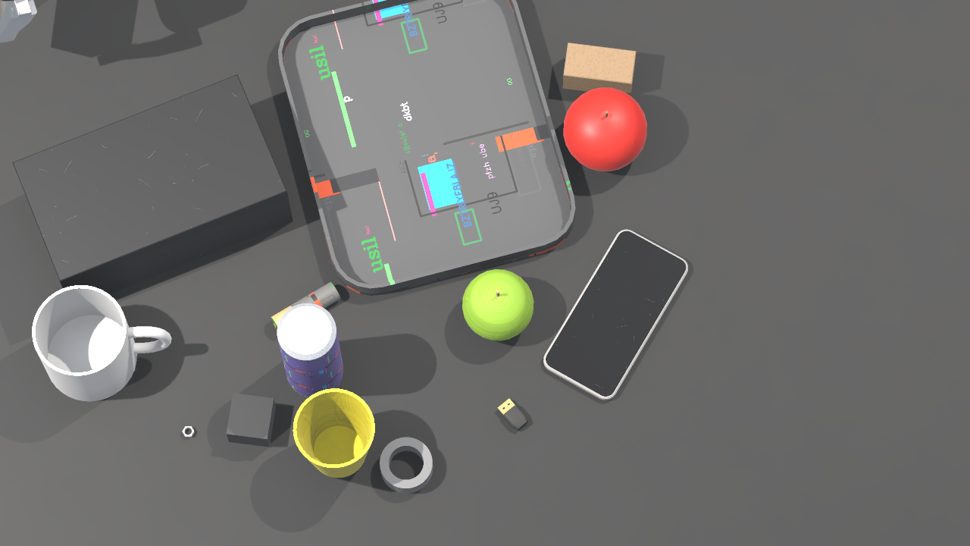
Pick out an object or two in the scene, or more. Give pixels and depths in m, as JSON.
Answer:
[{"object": "mug", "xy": [89, 343], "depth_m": 3.040}, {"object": "cup", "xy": [334, 431], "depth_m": 3.012}]

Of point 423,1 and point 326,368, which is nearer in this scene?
point 326,368

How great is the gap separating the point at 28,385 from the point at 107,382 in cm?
9.1

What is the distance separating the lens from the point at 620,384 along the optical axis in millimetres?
3021

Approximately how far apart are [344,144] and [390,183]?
0.059 meters

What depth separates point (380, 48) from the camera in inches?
123.09

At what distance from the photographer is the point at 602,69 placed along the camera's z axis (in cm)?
308.3

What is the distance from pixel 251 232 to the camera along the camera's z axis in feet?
10.035

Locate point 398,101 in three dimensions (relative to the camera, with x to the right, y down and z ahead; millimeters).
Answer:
(-82, -162, 3110)

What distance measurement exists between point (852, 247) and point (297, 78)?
1.805ft

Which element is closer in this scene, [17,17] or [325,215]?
[17,17]

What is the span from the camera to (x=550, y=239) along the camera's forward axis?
3047 mm

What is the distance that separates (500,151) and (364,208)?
14.0cm

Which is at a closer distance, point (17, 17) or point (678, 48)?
point (17, 17)

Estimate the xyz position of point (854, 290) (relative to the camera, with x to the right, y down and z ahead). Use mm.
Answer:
(345, 17, 3053)

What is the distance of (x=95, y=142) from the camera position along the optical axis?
9.874 ft

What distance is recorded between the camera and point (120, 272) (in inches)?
118.66

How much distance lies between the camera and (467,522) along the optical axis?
2990mm
